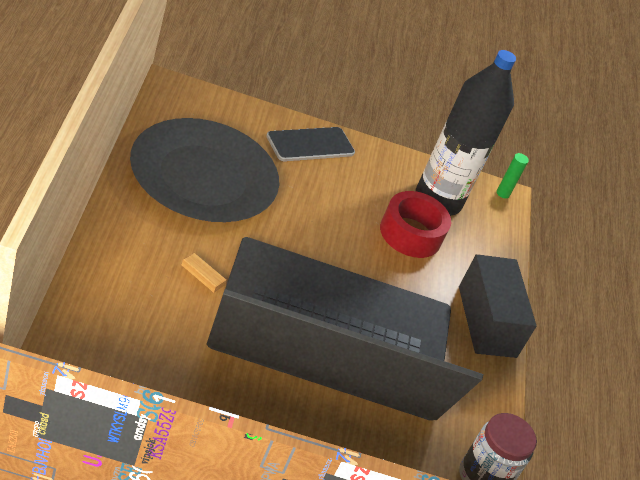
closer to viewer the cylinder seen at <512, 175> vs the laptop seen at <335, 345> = The laptop.
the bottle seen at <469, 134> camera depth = 1.92 meters.
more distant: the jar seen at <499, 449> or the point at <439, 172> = The point at <439, 172>.
